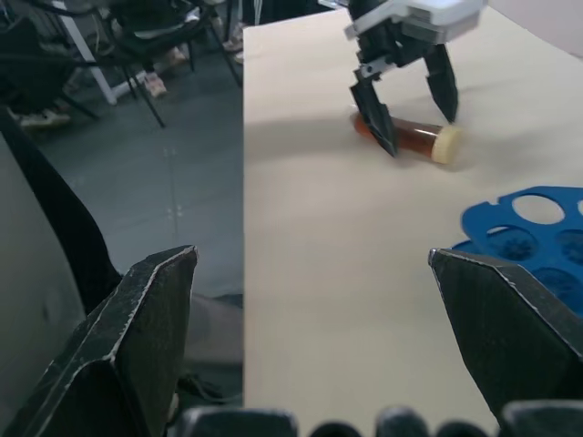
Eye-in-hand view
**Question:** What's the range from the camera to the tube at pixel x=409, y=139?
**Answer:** It's roughly 31.5 cm from the lens.

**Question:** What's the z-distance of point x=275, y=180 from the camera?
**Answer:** Approximately 34.5 cm.

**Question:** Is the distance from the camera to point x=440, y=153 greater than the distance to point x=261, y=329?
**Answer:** yes

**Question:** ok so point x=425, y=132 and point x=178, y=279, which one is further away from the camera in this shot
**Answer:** It's point x=425, y=132.

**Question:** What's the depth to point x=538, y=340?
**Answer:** It's 6.2 cm away.

